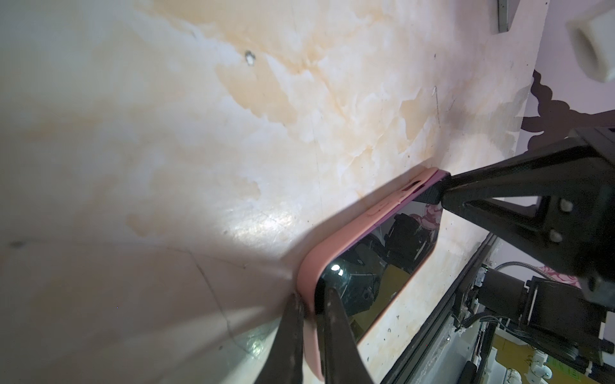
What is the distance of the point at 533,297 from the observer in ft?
1.058

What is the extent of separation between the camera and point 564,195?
0.117 meters

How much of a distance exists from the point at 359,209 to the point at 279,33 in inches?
3.39

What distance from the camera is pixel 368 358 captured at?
0.165m

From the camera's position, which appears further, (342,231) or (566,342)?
(566,342)

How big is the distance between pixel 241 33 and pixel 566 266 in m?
0.208

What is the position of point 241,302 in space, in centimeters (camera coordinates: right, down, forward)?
(-2.6, 4.2, 8.0)

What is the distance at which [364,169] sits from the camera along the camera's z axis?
116 millimetres

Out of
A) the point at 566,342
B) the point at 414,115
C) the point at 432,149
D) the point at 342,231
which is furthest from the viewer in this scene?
the point at 566,342

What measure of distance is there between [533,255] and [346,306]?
13.3cm

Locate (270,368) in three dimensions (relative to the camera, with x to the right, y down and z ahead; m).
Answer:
(-0.011, 0.046, 0.057)

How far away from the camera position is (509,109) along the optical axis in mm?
368

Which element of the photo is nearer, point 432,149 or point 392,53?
point 392,53

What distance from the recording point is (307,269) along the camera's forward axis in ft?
0.307

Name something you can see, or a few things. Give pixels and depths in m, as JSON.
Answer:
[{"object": "pink phone case", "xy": [335, 249], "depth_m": 0.097}]

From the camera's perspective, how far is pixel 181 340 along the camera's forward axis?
0.068 metres

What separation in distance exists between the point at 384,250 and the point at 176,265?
10.2cm

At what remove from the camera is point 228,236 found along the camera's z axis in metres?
0.072
